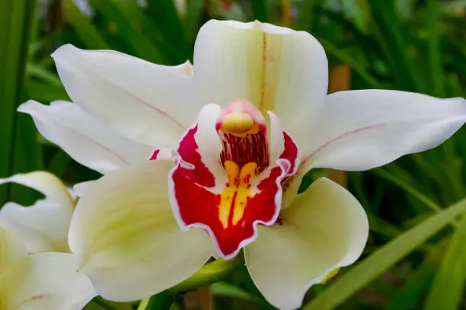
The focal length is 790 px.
Compute the depth of the white orchid petal at (x=130, y=93) in camera coordinates. Answer: 18.9cm
From where this photo was taken, how far away is the red orchid lip? Answer: 18.8cm
how far apart the white orchid petal at (x=130, y=93) and the yellow pollen cap at (x=237, y=122) Answer: 2.7cm
Along the viewing direction, how far away is the orchid petal with pink blush at (x=264, y=71)? Answer: 19.1cm
How far is point (x=84, y=222) from me, looking through this camera? Answer: 17.5cm
Tell me how far into the scene point (x=113, y=247) sits, measured from the camera. Answer: 17.7cm
How far away does the yellow pollen cap sit from the point where this was shot? Answer: 18.1cm
